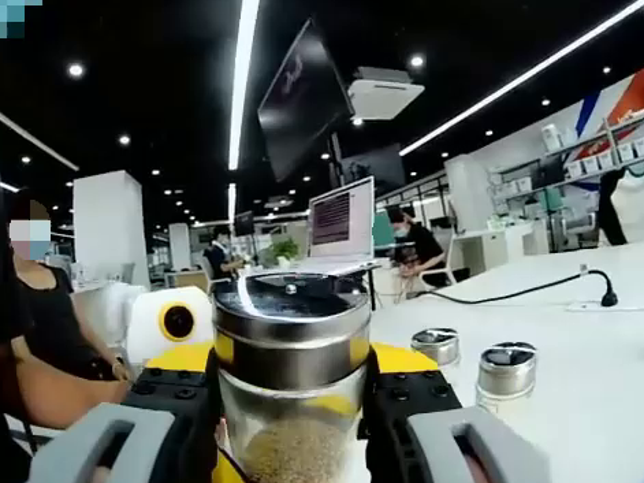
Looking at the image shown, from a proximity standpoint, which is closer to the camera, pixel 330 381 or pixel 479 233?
pixel 330 381

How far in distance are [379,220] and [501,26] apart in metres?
2.774

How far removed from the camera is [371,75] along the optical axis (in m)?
2.677

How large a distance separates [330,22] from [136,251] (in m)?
4.452

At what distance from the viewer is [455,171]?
17.292 ft

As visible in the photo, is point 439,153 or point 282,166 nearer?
point 282,166

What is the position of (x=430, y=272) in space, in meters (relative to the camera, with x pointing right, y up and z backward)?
(0.904, -0.272, -2.292)

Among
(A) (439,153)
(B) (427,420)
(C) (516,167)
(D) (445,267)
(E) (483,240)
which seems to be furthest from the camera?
(A) (439,153)

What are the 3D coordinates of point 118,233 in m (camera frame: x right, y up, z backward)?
(-3.212, 0.066, -3.762)

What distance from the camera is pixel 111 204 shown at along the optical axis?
379.4cm

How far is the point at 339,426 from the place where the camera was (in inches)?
3.44

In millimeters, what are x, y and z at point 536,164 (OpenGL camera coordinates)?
(2770, 880, -2833)

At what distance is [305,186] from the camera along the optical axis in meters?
5.627

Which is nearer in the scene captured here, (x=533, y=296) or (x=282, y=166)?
(x=533, y=296)

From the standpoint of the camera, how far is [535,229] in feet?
9.984

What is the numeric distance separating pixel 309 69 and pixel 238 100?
7.321ft

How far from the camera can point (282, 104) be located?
3.108ft

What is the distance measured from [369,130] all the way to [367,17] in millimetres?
2614

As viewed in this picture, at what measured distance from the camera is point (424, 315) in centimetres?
58.9

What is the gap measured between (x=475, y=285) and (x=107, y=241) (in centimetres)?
481.7

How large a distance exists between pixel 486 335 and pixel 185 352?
44.8 cm

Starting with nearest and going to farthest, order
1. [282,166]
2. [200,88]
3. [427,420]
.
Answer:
[427,420] → [282,166] → [200,88]

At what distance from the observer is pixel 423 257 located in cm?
234.8
